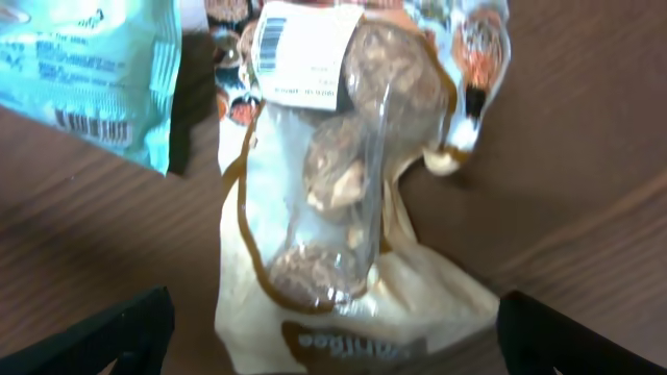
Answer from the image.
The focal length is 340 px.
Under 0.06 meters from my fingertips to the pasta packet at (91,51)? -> No.
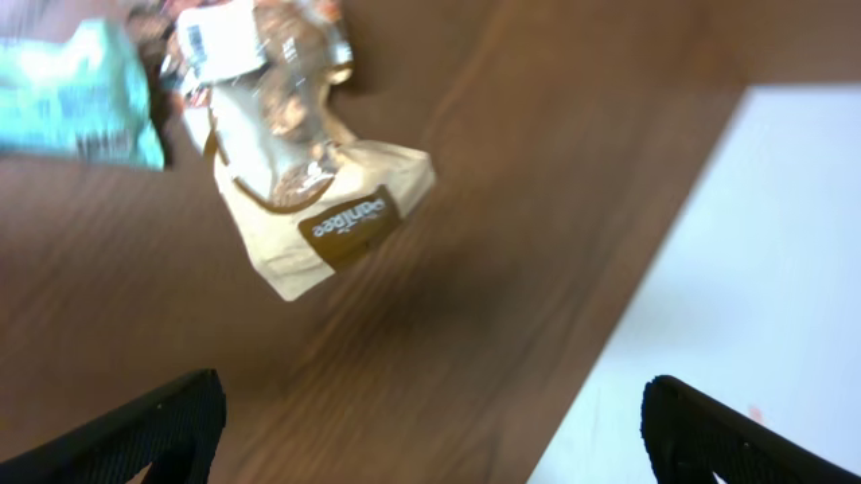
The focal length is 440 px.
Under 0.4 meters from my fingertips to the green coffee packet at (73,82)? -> Yes.
